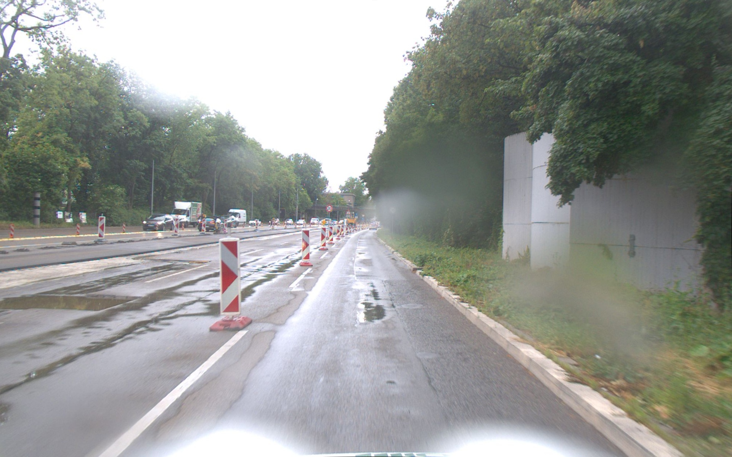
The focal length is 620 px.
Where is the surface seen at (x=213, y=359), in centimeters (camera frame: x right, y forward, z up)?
(-177, 688, -144)

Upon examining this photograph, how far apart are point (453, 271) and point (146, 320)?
8.41m

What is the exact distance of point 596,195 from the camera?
14960 mm

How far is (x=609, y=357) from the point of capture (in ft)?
20.3

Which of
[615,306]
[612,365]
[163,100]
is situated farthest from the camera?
[163,100]

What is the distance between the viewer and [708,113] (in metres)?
9.77

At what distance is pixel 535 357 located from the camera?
22.2 feet

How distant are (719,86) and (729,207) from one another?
192cm

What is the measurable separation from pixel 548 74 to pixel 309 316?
666 cm

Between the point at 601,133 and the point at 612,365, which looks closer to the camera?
the point at 612,365

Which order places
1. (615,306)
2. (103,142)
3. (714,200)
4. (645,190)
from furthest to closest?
(103,142) → (645,190) → (714,200) → (615,306)

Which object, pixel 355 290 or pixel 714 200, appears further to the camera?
pixel 355 290

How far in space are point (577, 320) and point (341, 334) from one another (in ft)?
11.1

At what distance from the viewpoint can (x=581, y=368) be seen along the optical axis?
6.03 m

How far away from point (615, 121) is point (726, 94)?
1.76 meters

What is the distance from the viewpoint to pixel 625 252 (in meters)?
14.6

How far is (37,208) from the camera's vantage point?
44222 millimetres

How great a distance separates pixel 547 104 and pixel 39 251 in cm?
1907

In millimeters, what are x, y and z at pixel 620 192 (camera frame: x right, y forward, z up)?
(5931, 14711, 724)

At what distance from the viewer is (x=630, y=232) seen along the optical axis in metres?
14.6

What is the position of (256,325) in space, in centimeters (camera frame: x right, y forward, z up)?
(-175, 934, -145)

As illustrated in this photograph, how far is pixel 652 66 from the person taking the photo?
1066 cm
